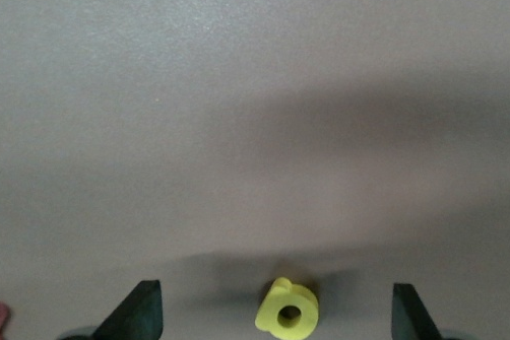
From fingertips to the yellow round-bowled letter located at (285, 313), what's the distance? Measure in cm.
2.2 centimetres
